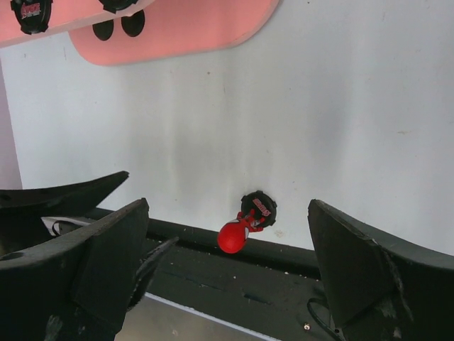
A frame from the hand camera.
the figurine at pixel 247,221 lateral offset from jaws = right: 24 millimeters
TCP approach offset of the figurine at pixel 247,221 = 103 millimeters
